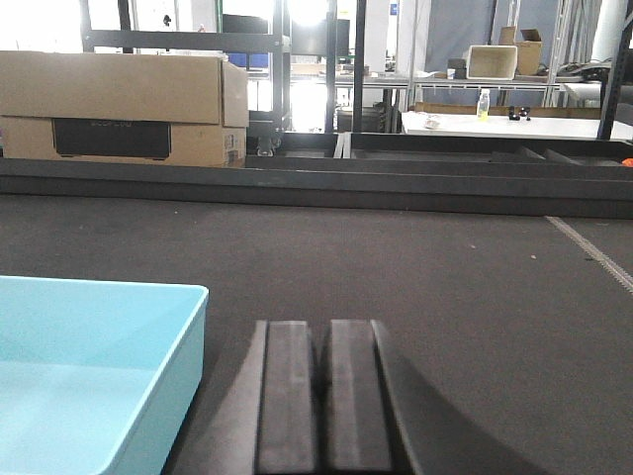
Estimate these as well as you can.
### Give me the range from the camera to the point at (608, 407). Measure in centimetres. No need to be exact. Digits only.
48

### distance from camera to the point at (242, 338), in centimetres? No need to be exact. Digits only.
59

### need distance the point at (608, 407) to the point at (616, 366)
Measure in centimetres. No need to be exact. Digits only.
8

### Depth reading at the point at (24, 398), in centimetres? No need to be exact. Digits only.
48

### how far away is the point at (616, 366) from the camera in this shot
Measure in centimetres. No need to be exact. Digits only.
54

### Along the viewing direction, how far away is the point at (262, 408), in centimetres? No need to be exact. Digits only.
8

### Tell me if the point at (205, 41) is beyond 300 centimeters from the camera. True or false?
False

